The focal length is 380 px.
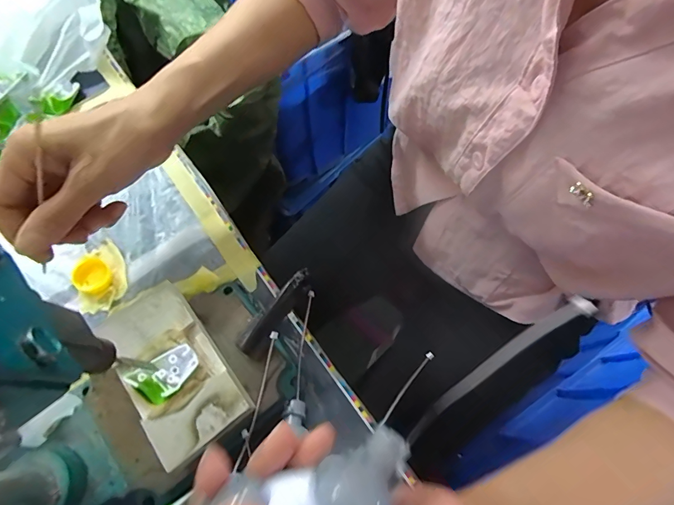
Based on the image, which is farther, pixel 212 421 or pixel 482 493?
pixel 212 421

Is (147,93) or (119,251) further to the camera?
(119,251)

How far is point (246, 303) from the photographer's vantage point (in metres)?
0.32

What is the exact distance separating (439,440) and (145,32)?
0.72 meters

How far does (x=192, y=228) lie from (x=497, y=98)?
265mm

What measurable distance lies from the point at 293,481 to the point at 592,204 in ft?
0.67

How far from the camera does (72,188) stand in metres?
0.24

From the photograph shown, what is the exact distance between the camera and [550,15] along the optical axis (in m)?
0.18

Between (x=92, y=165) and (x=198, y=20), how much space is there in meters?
0.43

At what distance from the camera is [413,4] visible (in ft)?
0.93

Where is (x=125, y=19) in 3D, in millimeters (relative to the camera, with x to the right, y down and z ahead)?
(-340, -374, 618)

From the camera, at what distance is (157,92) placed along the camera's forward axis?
10.36 inches

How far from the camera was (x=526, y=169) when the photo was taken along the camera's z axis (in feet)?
0.77

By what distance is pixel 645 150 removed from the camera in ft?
0.60

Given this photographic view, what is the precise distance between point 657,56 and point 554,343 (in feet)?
1.29

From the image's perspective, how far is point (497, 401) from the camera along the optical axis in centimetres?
47.5

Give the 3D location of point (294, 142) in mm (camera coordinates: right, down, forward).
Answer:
(-81, -209, 732)

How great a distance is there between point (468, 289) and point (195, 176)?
0.31 m

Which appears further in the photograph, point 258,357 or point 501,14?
point 258,357

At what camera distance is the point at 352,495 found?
15.4 centimetres

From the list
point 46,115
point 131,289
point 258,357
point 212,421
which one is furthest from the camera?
point 46,115

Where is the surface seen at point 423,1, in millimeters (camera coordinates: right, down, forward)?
(61, -179, 274)

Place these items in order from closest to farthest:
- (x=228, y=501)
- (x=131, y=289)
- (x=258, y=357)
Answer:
(x=228, y=501) < (x=258, y=357) < (x=131, y=289)
